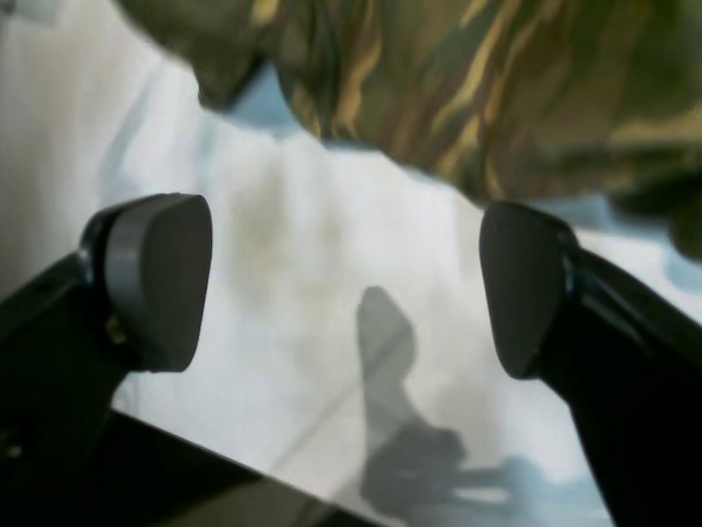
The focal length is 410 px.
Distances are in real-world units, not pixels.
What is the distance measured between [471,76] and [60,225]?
0.435m

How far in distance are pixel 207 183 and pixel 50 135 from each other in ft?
0.939

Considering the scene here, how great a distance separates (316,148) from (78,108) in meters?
0.311

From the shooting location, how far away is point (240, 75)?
24.1cm

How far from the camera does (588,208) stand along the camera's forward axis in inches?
5.93

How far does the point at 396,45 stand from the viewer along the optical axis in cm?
18.6

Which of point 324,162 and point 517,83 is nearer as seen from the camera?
point 517,83

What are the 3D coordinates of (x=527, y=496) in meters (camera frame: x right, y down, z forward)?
(0.070, 0.092, 0.162)

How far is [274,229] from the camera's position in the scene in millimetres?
242

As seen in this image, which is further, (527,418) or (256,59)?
(256,59)

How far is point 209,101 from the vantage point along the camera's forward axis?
265 mm

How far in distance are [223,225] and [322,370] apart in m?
0.118

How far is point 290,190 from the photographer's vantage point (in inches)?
9.22

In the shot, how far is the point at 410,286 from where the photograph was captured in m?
0.192

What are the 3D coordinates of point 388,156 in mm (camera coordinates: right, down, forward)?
(18, -51, 197)

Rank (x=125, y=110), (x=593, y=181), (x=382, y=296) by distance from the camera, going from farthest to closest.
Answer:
(x=125, y=110) → (x=382, y=296) → (x=593, y=181)

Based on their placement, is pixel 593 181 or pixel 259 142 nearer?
pixel 593 181

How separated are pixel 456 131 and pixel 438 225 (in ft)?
0.135

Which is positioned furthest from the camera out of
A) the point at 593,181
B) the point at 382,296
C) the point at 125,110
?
the point at 125,110

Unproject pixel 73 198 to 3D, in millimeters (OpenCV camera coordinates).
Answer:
(-279, -65, 399)

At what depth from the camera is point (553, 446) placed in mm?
157

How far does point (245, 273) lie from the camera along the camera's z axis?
0.845ft

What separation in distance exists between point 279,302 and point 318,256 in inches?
1.62
